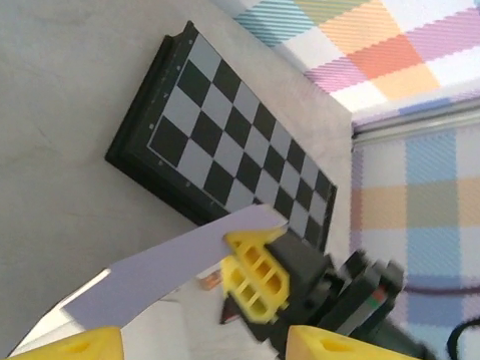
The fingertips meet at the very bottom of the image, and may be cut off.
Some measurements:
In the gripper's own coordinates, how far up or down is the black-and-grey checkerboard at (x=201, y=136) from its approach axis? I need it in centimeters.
Down by 5.7 centimetres.
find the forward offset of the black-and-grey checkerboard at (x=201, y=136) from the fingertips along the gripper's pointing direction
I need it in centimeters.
34.7 centimetres.
